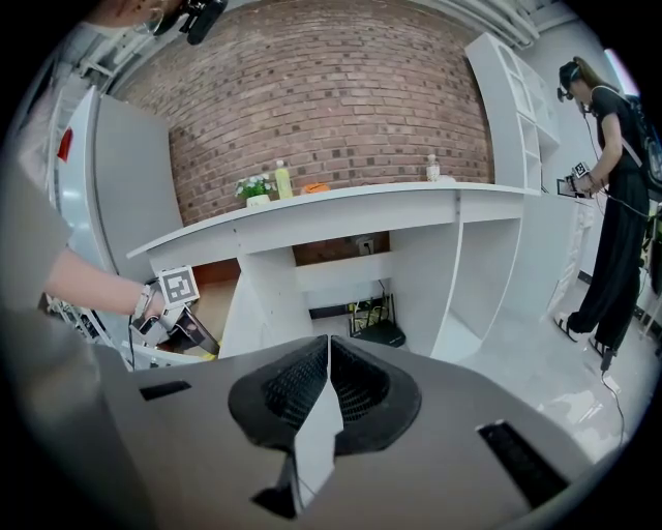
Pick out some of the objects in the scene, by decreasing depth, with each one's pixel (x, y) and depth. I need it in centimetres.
1. white wall socket: [365, 245]; 89.5 cm
2. black router: [386, 331]; 76.4 cm
3. orange object: [314, 187]; 70.6 cm
4. clear plastic bottle: [432, 172]; 68.4 cm
5. yellow-green bottle: [282, 179]; 67.6 cm
6. potted plant: [256, 189]; 66.8 cm

